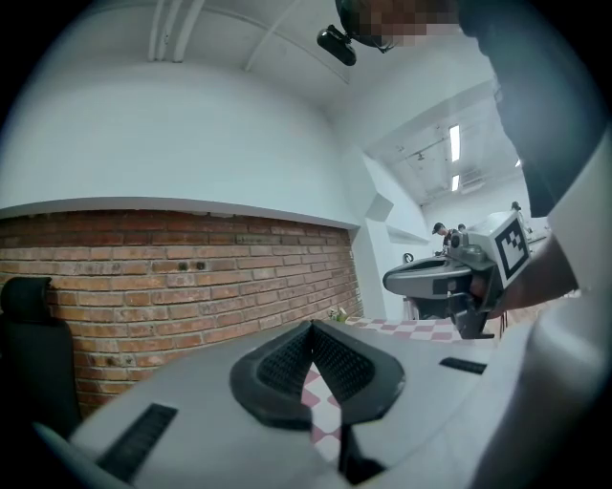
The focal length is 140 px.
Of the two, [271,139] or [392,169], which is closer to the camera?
[271,139]

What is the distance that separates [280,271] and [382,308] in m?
0.814

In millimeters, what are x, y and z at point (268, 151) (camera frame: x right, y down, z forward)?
(-231, -546, 717)

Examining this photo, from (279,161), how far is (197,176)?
0.455 m

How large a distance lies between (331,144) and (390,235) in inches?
54.85

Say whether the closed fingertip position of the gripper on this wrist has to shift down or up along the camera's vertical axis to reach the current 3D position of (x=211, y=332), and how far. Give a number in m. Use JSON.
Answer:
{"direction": "down", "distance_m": 0.296}

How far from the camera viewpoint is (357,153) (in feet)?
3.699

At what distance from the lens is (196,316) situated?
1.486ft

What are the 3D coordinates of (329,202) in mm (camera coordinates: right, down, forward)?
(139, -297, 942)

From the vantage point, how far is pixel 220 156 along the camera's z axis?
53.2 centimetres

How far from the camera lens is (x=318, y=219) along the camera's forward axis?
2.849 feet

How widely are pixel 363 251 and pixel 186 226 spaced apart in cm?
114.4

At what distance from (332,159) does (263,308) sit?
1.256 m

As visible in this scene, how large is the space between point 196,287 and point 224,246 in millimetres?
213

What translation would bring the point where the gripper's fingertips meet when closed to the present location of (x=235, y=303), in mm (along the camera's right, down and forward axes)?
(-326, 193, 456)

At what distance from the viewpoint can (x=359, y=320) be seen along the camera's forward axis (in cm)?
83.4

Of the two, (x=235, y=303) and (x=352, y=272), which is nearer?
(x=235, y=303)

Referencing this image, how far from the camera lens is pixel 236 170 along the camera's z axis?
572 mm

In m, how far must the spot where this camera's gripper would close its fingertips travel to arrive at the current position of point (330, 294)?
0.866

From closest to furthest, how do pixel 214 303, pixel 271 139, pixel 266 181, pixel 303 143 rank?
pixel 214 303 → pixel 266 181 → pixel 271 139 → pixel 303 143

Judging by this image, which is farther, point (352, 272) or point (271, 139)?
point (352, 272)

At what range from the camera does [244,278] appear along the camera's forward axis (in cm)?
62.2

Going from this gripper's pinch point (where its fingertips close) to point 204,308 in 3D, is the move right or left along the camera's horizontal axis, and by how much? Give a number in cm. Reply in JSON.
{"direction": "left", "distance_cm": 42.9}

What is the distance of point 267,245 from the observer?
2.413ft

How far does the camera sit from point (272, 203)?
2.139 ft

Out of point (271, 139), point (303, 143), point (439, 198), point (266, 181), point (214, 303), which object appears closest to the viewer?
point (214, 303)

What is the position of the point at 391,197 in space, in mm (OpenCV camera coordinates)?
(799, -482, 1241)
